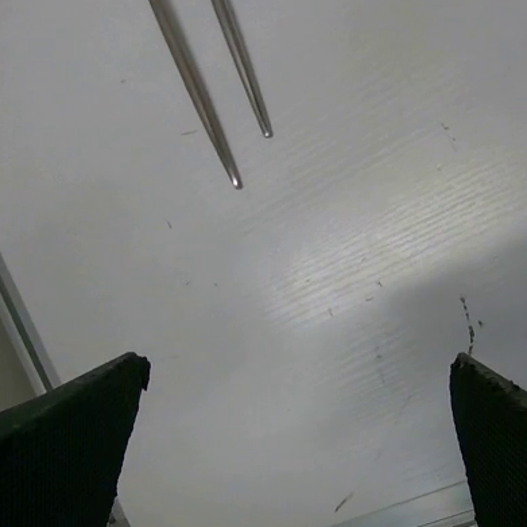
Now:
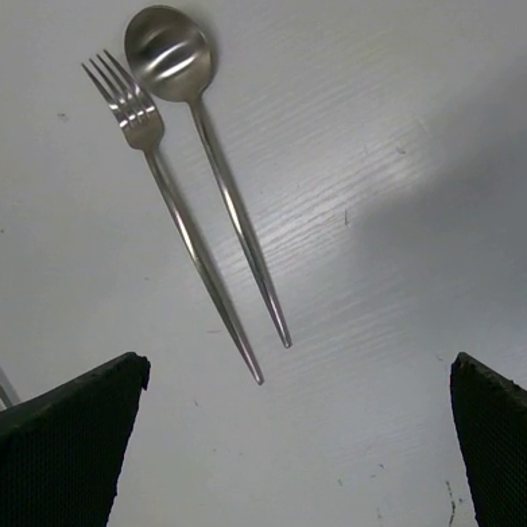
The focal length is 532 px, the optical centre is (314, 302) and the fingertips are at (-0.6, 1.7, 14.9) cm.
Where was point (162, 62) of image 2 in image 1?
out of view
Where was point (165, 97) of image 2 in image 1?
out of view
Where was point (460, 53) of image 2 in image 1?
out of view
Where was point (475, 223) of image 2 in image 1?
out of view
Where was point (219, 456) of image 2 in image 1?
[192, 289]
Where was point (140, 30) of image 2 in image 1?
out of view
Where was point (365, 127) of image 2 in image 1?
out of view
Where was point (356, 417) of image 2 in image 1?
[347, 218]
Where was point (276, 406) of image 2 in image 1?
[254, 213]
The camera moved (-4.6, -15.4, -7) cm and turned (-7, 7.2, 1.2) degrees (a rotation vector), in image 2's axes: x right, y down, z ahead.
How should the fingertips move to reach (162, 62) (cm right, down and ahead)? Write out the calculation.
Match in image 1: out of view, so can't triangulate
Depth by eye ≈ 29.9 cm
Right of the camera = (x − centre x) × depth ÷ focal length = (162 − 314) × 29.9 ÷ 532 = -8.5 cm
Down from the camera = (y − centre y) × depth ÷ focal length = (62 − 302) × 29.9 ÷ 532 = -13.5 cm
Offset = (right, down, depth) − fingertips = (-8.5, -13.5, 29.9) − (-0.6, 1.7, 14.9) = (-7.9, -15.2, 15.0) cm
Between the fingers? no
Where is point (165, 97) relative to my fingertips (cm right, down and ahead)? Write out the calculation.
Match in image 1: out of view, so can't triangulate
Depth by eye ≈ 31.2 cm
Right of the camera = (x − centre x) × depth ÷ focal length = (165 − 314) × 31.2 ÷ 532 = -8.7 cm
Down from the camera = (y − centre y) × depth ÷ focal length = (97 − 302) × 31.2 ÷ 532 = -12.0 cm
Offset = (right, down, depth) − fingertips = (-8.7, -12.0, 31.2) − (-0.6, 1.7, 14.9) = (-8.1, -13.7, 16.3) cm
Between the fingers? no
